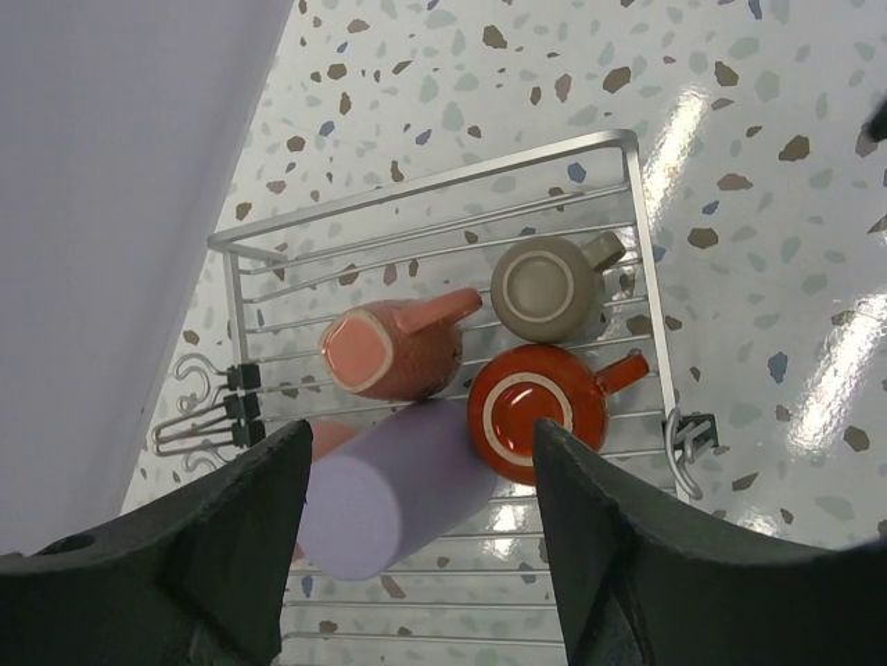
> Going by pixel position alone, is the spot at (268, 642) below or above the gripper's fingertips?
The spot at (268, 642) appears below the gripper's fingertips in the picture.
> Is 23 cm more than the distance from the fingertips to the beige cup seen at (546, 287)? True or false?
True.
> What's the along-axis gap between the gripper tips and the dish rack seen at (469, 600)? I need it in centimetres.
Around 4 cm to go.
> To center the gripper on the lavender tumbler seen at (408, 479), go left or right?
Going by the photo, left.
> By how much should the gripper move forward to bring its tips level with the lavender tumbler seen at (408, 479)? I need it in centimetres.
Approx. 4 cm.
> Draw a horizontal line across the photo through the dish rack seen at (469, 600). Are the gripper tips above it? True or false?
True.
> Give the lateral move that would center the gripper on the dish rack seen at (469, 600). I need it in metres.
Something like 0.02 m to the right.
